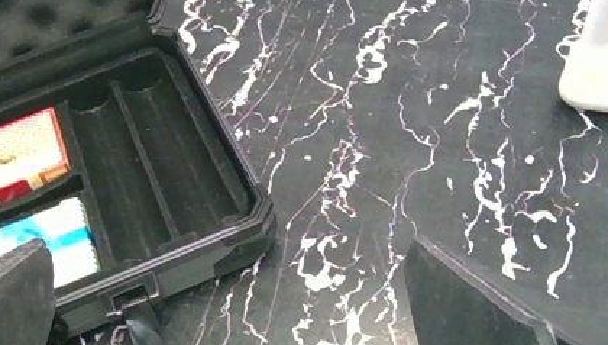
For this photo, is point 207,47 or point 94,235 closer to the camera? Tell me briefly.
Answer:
Closer: point 94,235
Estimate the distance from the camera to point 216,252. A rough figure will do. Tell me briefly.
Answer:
It's 383 millimetres away.
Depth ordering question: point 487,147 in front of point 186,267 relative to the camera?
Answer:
No.
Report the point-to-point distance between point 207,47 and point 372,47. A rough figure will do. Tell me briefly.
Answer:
I'd say 146 millimetres.
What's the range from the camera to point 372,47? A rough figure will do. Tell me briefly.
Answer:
Around 545 millimetres.
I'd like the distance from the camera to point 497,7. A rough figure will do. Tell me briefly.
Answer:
565 millimetres from the camera.
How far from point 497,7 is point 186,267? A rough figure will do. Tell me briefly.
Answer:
The distance is about 363 millimetres.
